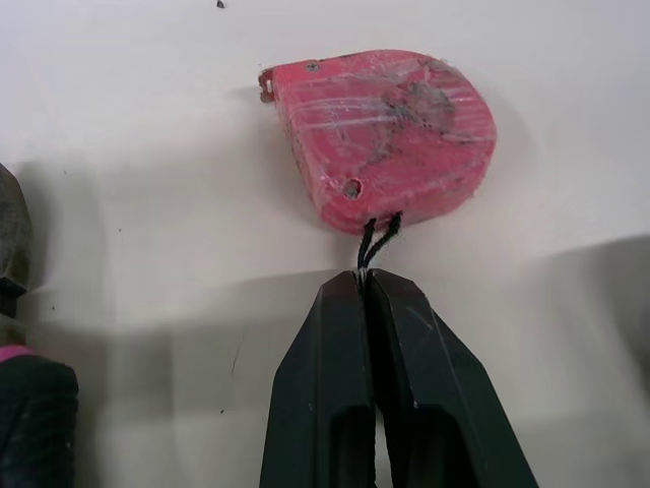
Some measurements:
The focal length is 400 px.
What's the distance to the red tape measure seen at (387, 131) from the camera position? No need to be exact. 10cm.
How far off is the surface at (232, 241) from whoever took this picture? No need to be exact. 11cm.
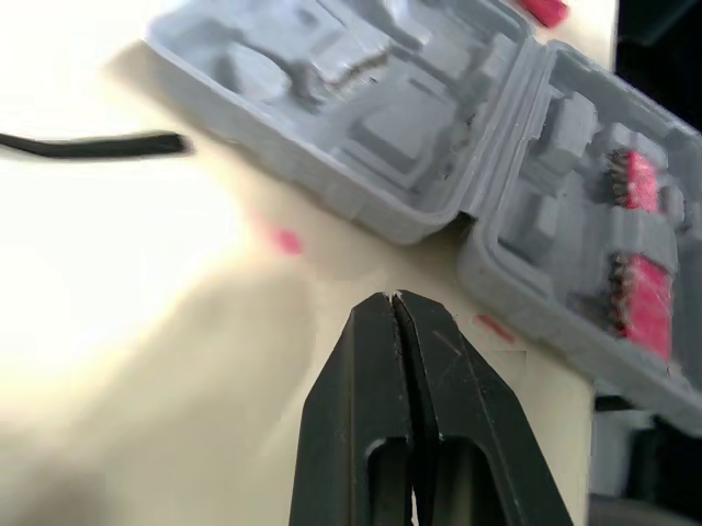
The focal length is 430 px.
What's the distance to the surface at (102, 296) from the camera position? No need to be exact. 11cm.
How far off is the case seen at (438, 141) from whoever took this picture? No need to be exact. 18cm.
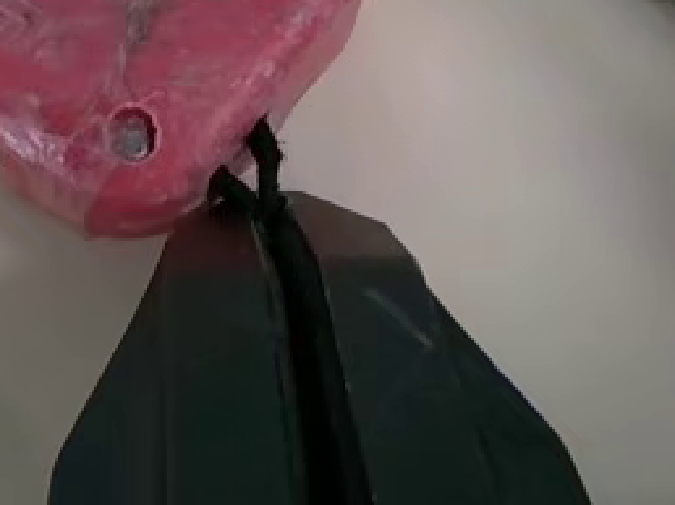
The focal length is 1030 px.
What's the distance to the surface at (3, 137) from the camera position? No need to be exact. 9cm.
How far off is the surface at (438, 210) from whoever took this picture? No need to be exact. 11cm.
